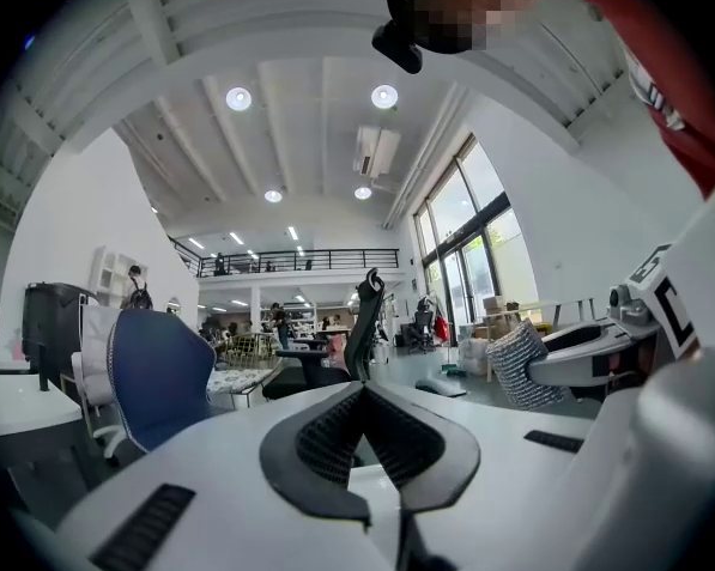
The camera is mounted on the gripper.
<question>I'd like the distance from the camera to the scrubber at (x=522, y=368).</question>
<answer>Approx. 0.13 metres</answer>
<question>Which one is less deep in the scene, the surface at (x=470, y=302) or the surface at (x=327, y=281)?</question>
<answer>The surface at (x=470, y=302)</answer>
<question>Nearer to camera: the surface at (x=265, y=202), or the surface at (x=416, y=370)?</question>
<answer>The surface at (x=416, y=370)</answer>
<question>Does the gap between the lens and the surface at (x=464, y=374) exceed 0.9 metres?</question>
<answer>Yes</answer>
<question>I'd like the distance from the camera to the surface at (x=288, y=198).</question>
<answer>Approx. 6.32 metres</answer>
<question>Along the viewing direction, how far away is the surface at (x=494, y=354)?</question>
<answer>Approx. 0.15 metres</answer>
